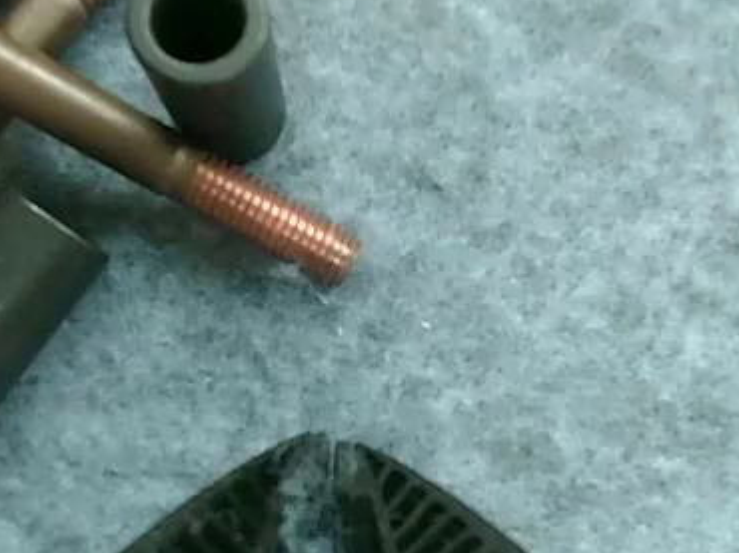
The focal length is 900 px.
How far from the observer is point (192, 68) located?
111 mm

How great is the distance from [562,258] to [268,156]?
4.9 centimetres

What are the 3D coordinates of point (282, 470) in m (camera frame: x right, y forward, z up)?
(-0.011, 0.116, -0.025)

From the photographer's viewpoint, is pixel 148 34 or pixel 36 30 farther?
pixel 36 30

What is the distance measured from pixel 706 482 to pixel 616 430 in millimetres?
16

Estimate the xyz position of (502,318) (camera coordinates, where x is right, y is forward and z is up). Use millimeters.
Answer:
(21, 140, -7)

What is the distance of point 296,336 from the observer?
0.458 ft

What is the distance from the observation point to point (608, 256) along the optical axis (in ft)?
0.465

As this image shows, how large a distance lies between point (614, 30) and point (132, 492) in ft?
0.346

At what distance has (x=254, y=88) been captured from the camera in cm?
11.9

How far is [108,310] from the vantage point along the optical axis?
140 millimetres

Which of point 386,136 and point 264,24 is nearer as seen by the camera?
point 264,24

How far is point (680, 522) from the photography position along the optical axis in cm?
13.6

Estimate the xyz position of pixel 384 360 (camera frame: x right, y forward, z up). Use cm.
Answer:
(0.2, 13.9, -1.3)

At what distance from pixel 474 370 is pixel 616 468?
26mm

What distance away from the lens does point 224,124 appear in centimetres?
12.5

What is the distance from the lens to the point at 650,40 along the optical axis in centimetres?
14.7

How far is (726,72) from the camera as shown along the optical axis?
0.481 ft

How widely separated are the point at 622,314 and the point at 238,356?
0.060 metres

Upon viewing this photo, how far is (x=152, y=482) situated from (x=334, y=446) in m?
0.028

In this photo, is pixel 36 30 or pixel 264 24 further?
pixel 36 30
